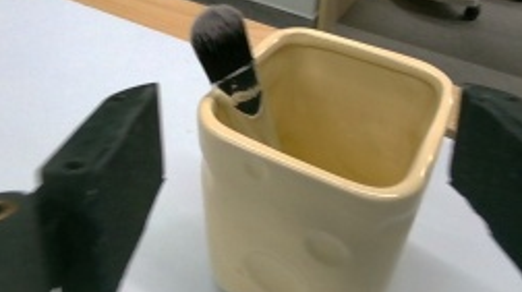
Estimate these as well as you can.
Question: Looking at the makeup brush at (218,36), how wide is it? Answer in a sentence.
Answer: My estimate is 0.7 inches.

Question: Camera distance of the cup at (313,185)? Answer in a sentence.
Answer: It's about 5.4 inches away.

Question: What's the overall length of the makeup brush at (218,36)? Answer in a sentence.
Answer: I make the makeup brush at (218,36) about 1.6 inches.

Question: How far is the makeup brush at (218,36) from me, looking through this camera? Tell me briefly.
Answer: 6.4 inches, roughly.

